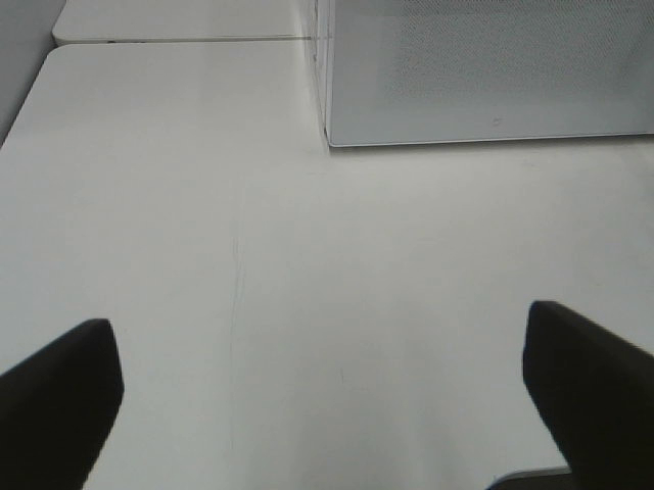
In terms of depth, which comes first from the camera: the counter at (307, 254) or the point at (22, 80)?
The counter at (307, 254).
How far does the point at (435, 253) lie from the point of view of this shot? Write numbers in words.
Forty-six centimetres.
Work out how far the point at (495, 182) is from the camera's viewpoint. Write numbers in words.
Fifty-two centimetres.
Tell me how far it is between the point at (132, 221) and the counter at (307, 254). Write numbers in words.
Seventeen centimetres.
I want the one farther from the camera, the point at (234, 301) or the point at (48, 202).
The point at (48, 202).
From the camera, how far is the point at (132, 221)? Write numbers in words.
Forty-eight centimetres.
